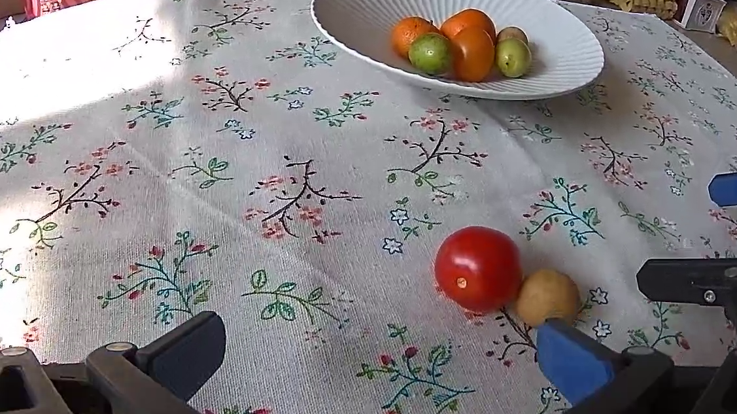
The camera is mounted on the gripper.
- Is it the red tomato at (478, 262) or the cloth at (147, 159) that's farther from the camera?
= cloth
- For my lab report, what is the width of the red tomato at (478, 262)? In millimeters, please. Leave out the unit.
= 35
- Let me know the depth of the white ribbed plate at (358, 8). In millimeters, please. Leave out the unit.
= 345
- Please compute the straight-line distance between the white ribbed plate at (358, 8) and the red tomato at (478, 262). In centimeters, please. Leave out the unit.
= 23.8
